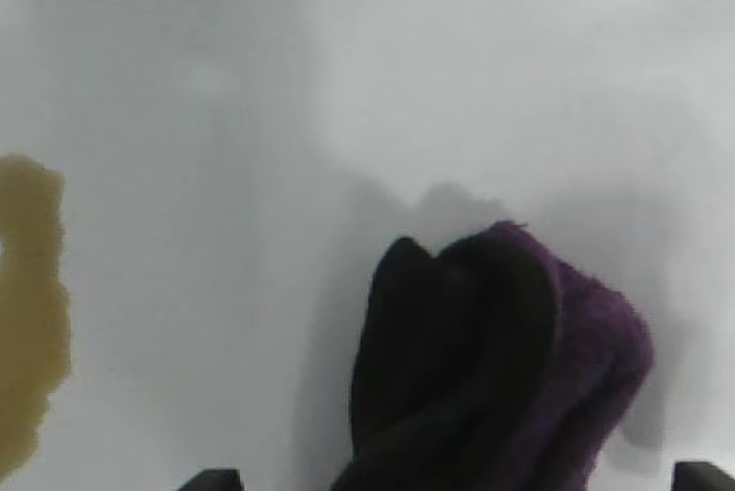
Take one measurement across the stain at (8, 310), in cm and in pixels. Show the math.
True span ~ 6.7 cm
Edges: (8, 156), (8, 474)
Span in the image = 474 - 156 = 318 px
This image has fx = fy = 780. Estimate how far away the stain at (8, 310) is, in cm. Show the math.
Distance = focal length * true span / span in the image = 780 * 6.7 / 318 = 16.4 cm
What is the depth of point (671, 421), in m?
0.147
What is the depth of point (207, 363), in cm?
15.9
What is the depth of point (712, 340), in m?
0.143
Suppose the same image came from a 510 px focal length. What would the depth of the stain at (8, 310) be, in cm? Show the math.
Distance = focal length * true span / span in the image = 510 * 6.7 / 318 = 10.7 cm
